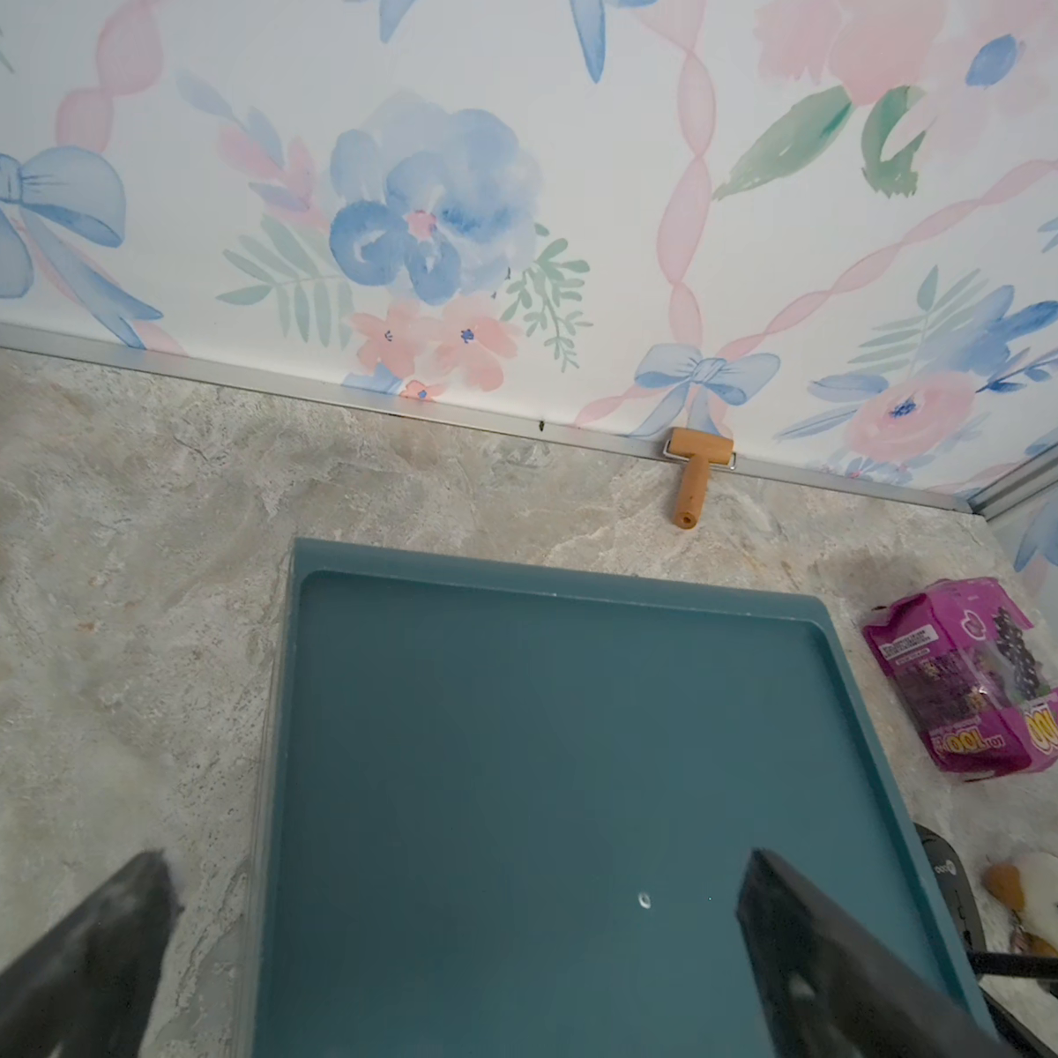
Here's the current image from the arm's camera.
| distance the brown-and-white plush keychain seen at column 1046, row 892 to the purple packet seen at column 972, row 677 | 151 mm |
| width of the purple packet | 121 mm |
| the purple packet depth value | 489 mm |
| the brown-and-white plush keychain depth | 449 mm |
